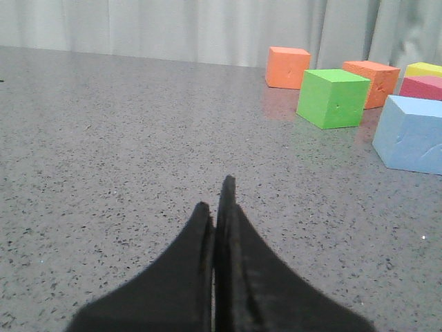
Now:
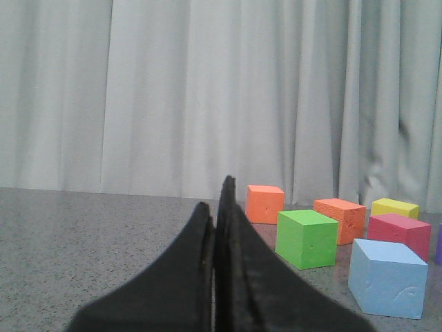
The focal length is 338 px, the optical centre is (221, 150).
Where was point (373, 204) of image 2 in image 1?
[408, 67]
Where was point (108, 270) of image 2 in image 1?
[124, 122]
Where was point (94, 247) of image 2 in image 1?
[109, 103]
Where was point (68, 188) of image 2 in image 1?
[76, 49]
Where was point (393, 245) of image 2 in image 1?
[431, 102]
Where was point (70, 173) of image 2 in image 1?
[76, 31]
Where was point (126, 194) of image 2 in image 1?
[137, 56]
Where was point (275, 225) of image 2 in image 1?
[297, 89]
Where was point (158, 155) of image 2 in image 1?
[170, 13]
